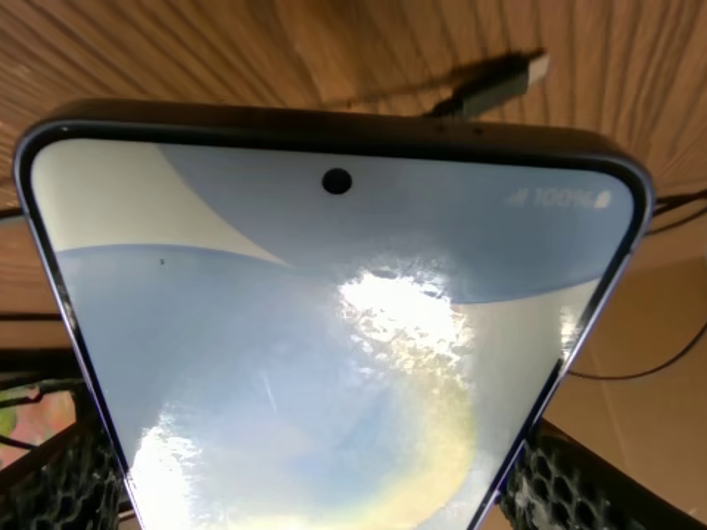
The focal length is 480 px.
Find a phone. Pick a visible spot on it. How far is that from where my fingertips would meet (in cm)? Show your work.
Where the fingertips would meet: pixel (318, 435), depth ≈ 9.5 cm
Phone: pixel (333, 274), depth ≈ 6.5 cm
Forward = object depth − fingertip depth = 6.5 − 9.5 = -3.0 cm
Right of the fingertips ≈ 0.2 cm
Down from the fingertips ≈ -3.3 cm
Total distance = √(forward² + right² + down²) = √((-3.0)² + 0.2² + (-3.3)²) = 4.5 cm
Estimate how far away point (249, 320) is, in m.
0.069
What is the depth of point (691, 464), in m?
0.789
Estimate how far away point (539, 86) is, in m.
0.147
